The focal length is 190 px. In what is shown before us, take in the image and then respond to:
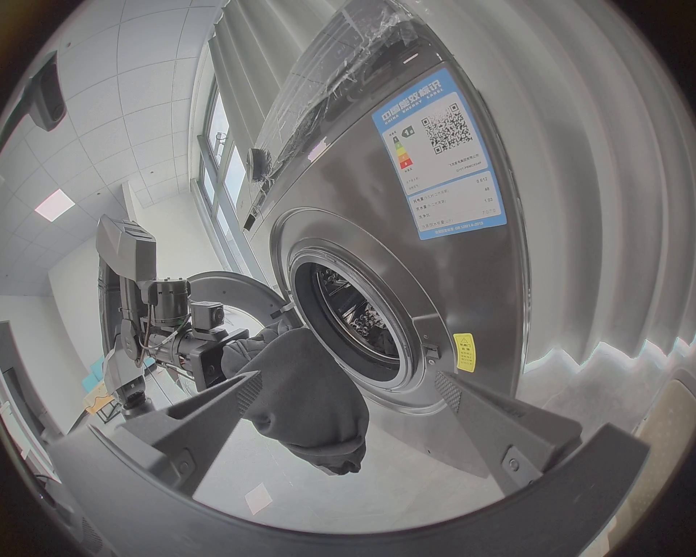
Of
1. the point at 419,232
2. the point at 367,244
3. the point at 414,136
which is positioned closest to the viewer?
the point at 414,136

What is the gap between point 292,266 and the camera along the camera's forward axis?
37.7 cm

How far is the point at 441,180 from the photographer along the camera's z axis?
0.367 ft

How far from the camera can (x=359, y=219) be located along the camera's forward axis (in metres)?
0.184

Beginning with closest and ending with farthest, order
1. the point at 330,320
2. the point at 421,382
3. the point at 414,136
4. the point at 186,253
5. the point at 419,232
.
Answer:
the point at 414,136 → the point at 419,232 → the point at 421,382 → the point at 330,320 → the point at 186,253

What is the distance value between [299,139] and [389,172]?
0.380ft

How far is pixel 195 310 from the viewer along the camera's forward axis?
192 millimetres

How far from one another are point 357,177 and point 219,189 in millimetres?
2989

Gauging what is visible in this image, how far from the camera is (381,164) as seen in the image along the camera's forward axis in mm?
136

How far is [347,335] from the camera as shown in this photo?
50.8 centimetres

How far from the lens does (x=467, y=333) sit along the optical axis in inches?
6.02

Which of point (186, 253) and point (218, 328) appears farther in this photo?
point (186, 253)

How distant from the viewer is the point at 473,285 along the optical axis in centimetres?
13.1

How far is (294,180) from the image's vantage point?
0.221m

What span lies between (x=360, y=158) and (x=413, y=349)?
228mm

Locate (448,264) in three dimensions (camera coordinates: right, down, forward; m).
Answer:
(0.080, -0.011, 0.139)

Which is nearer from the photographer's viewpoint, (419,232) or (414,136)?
(414,136)

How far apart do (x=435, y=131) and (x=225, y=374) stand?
29.3 cm

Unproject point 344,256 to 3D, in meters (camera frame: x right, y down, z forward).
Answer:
(-0.005, -0.029, 0.245)

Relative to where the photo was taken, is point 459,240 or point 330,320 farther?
point 330,320

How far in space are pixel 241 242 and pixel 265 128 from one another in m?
2.602

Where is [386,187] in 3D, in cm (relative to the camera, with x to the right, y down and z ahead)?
(3.2, -7.5, 14.4)

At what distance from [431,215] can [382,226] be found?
0.161 feet
